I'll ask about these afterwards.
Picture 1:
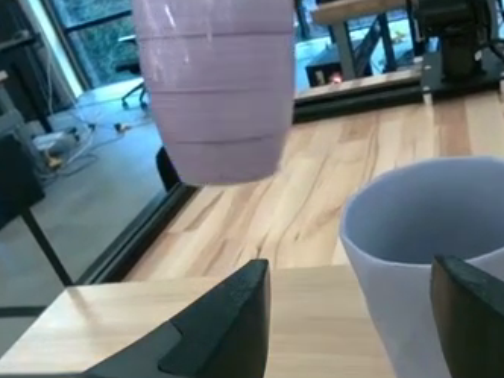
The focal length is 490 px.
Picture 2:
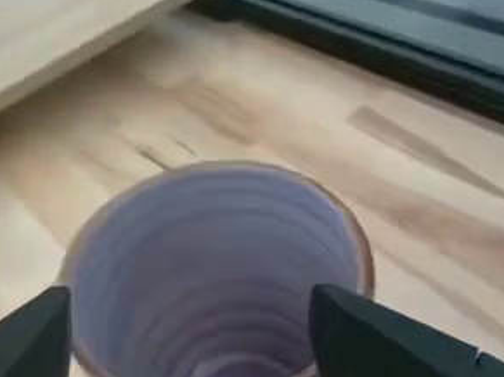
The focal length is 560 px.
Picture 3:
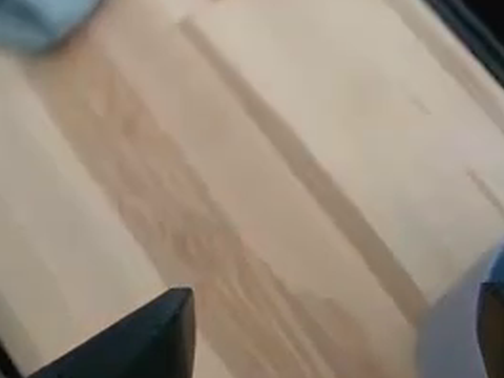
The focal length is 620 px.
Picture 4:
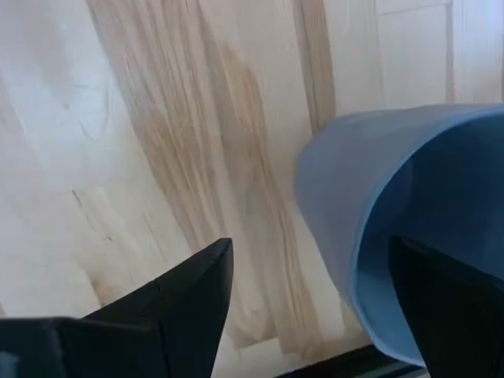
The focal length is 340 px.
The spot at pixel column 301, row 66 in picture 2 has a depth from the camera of 40.1cm.
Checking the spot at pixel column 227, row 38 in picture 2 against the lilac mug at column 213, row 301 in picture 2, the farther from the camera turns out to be the spot at pixel column 227, row 38 in picture 2.
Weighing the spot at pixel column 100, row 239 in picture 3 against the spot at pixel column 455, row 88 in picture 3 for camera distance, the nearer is the spot at pixel column 100, row 239 in picture 3.
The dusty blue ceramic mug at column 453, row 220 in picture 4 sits 15.8cm from the camera.
